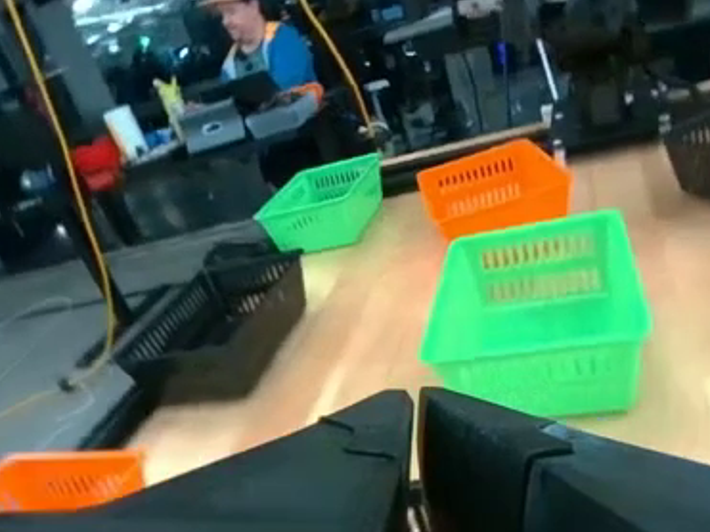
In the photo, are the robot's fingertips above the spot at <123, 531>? yes
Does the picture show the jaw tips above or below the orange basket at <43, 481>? above
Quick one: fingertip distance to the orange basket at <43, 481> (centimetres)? 32
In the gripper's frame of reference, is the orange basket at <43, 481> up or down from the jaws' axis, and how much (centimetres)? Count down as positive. 16
